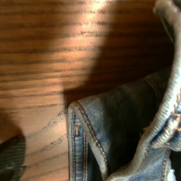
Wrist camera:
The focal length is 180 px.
In the left-right direction, how far is the raised waistband at (179, 65) from the fingers? Give it in centimetres. Just the number. Use signs: + is right.
Answer:
+3.0
